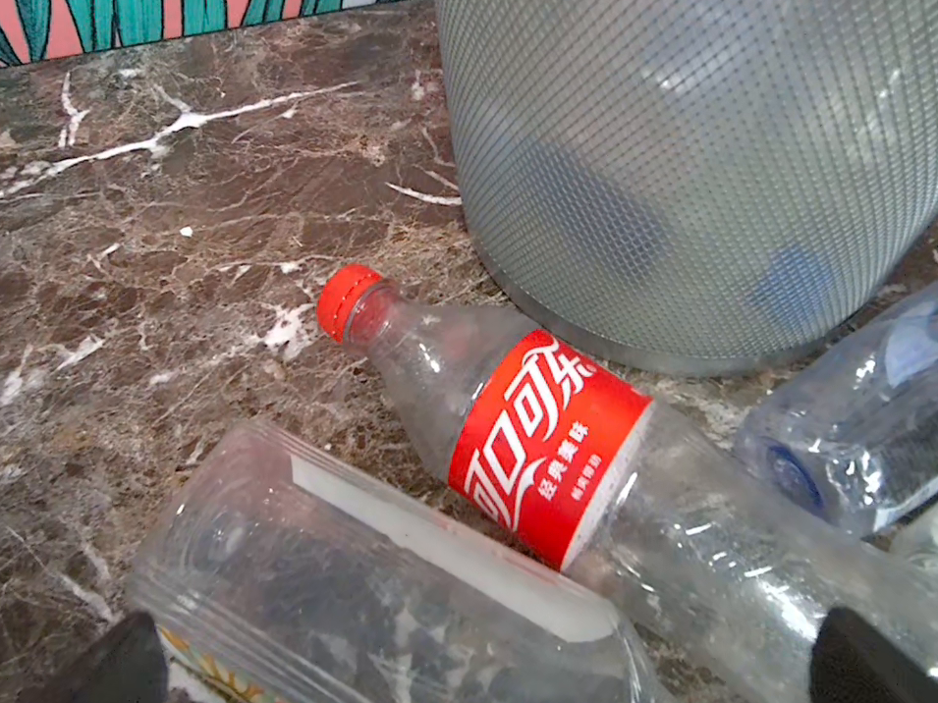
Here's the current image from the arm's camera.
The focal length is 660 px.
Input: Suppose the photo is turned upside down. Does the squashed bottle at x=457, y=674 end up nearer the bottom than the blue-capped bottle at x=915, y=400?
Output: no
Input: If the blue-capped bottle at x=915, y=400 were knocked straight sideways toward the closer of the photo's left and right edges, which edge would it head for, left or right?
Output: right
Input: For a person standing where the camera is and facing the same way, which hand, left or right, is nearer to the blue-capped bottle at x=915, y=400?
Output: right
